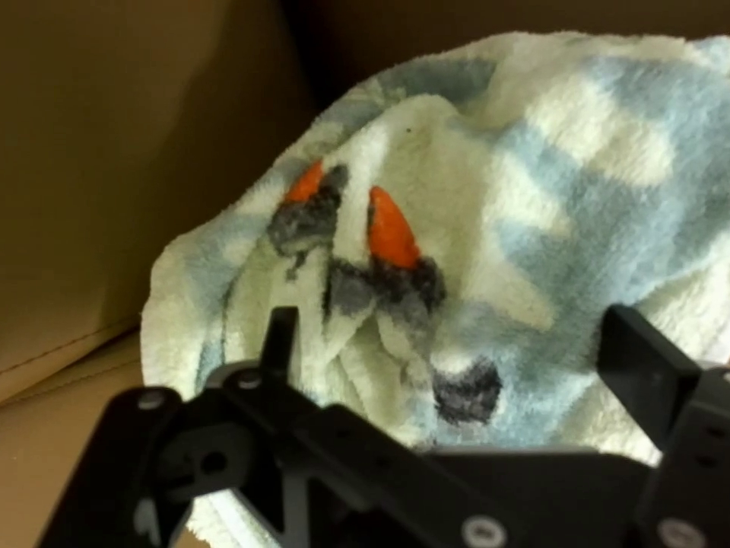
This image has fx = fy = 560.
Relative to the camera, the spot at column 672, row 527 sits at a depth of 7.1 cm.
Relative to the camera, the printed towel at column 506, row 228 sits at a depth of 15.6 cm.
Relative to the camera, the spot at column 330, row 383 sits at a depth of 17.6 cm.
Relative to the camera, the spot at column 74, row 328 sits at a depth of 20.0 cm.
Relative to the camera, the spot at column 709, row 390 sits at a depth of 11.5 cm.
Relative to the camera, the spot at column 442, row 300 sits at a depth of 16.2 cm.
